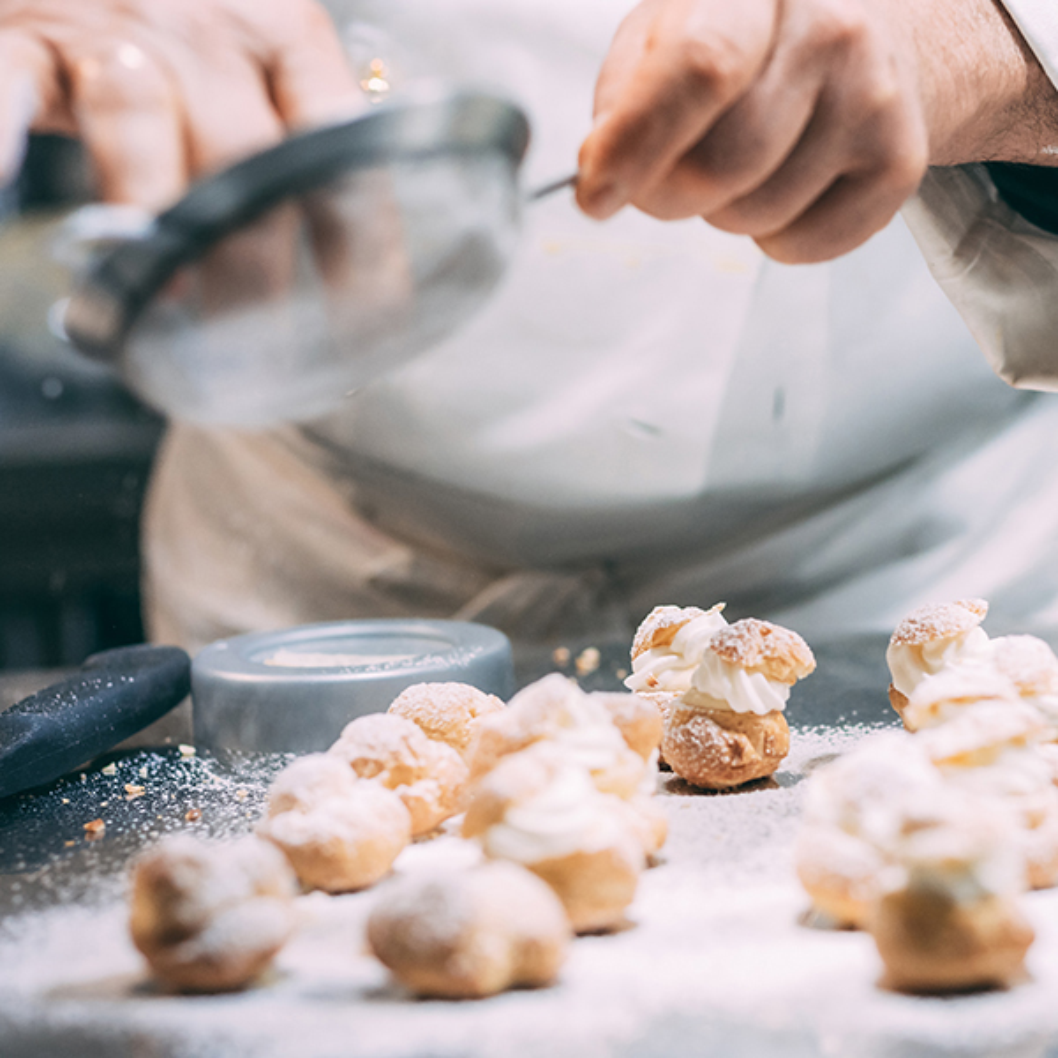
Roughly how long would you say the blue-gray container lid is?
12.3 centimeters
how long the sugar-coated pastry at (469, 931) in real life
5.2 centimeters
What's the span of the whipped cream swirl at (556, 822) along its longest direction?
3.9 centimeters
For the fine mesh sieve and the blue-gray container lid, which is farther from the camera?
the blue-gray container lid
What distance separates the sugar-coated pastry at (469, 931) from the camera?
47.2 centimeters
